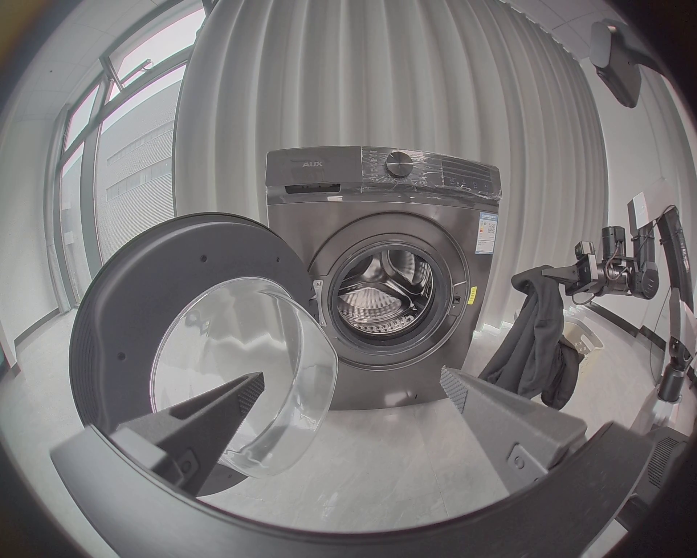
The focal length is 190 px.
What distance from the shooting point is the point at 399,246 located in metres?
0.43

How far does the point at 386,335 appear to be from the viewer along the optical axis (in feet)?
1.94

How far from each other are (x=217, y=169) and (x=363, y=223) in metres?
0.76

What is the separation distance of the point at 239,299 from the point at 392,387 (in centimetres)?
57.6

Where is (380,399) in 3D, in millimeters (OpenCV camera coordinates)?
(114, 428, 599)

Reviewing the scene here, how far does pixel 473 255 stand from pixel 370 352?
1.305 ft

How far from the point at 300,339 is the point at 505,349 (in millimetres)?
432

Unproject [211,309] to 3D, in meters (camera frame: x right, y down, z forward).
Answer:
(-0.158, 0.035, 0.186)

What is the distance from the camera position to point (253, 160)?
68.1cm

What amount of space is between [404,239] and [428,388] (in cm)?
54.1

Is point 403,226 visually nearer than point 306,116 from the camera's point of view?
Yes

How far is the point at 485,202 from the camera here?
1.282 feet

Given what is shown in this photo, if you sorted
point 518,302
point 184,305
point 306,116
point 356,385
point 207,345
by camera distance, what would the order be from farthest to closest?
point 518,302 → point 306,116 → point 356,385 → point 207,345 → point 184,305

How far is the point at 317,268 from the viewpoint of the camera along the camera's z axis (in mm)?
446

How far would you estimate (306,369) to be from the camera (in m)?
0.33

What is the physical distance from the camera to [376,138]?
740 millimetres

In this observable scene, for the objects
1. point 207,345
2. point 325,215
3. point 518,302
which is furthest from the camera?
point 518,302

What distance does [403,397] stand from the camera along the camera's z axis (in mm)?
601

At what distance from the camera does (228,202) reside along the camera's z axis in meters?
0.72

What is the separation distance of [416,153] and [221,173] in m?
0.81

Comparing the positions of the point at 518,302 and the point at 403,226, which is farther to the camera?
the point at 518,302

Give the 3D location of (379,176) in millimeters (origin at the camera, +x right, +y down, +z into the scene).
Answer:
(67, -218, 365)
